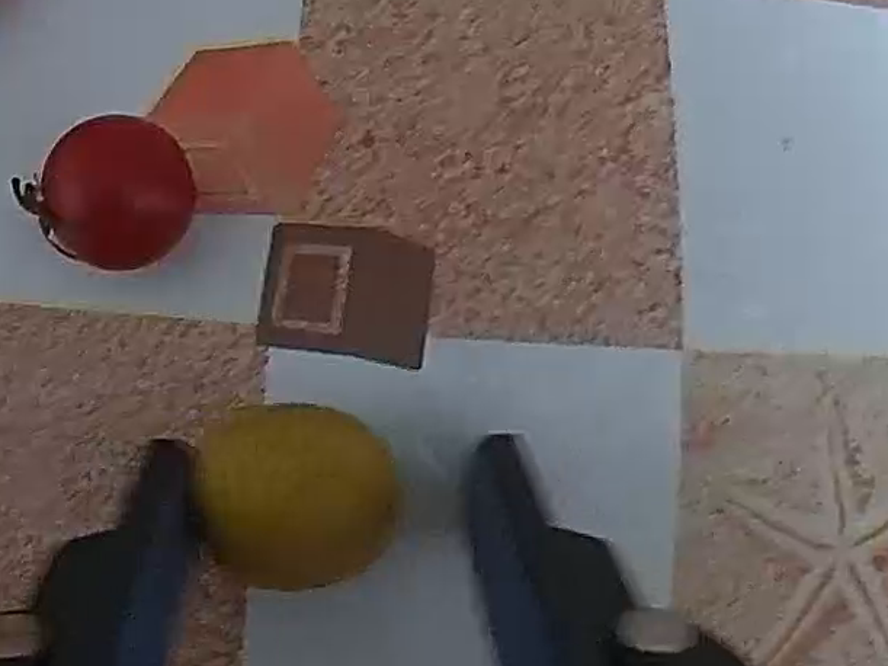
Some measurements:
- true width of the yellow fruit: 1.1 inches
